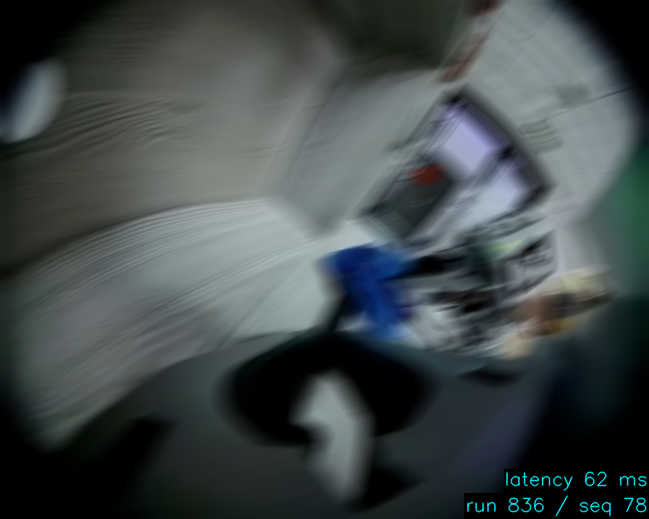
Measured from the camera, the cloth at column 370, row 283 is 6.2 inches away.
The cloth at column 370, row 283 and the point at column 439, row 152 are 115.8 inches apart.
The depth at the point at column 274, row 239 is 7.2 inches.
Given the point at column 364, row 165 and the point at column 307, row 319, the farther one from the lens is the point at column 364, row 165.
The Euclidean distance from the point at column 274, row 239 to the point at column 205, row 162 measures 4.7 inches.
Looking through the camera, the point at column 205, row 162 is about 4.8 inches away.
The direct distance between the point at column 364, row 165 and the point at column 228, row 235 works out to 7.5 inches.
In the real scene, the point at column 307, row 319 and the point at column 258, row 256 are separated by 3.1 inches, point to point.
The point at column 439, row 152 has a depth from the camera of 69.9 inches.
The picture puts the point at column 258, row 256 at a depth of 5.9 inches.
